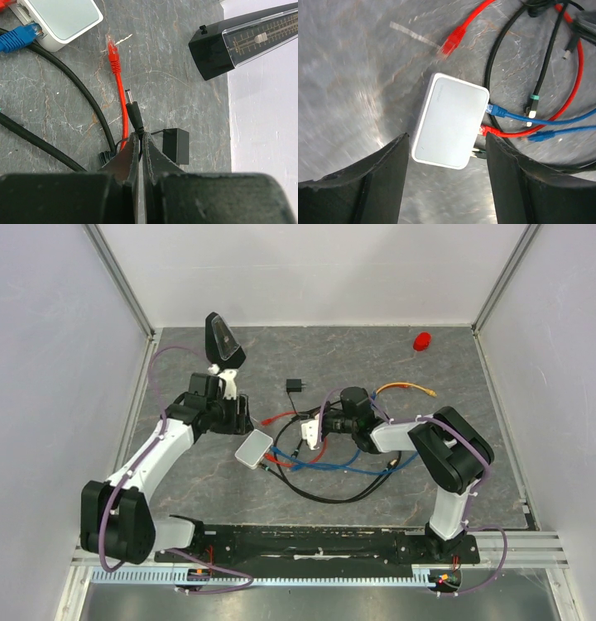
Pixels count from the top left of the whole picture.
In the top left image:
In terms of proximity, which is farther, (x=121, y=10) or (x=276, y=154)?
(x=276, y=154)

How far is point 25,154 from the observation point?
15.5cm

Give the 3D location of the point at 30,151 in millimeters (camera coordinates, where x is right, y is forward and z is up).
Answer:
(-95, 159, -32)

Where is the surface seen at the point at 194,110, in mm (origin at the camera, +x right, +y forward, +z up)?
(86, 388, 2)

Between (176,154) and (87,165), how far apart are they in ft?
0.414

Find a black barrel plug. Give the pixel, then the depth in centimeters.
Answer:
[134, 111], 13.6 centimeters

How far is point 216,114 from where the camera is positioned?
47.0 centimetres

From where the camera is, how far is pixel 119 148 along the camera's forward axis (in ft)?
0.755

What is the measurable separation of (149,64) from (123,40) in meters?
0.054

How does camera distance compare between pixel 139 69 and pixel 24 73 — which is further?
pixel 139 69

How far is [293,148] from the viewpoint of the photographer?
1.455 ft

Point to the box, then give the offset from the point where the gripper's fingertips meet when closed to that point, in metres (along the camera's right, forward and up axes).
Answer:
[65,19], offset (-0.068, 0.025, 0.100)

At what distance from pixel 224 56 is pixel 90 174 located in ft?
1.351

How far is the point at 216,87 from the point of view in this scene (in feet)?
1.625

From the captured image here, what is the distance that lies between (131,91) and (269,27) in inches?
10.83

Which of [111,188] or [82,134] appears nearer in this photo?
[111,188]

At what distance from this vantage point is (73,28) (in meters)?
0.179

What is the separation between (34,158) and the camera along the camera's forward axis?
159 millimetres

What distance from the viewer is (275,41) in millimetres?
361
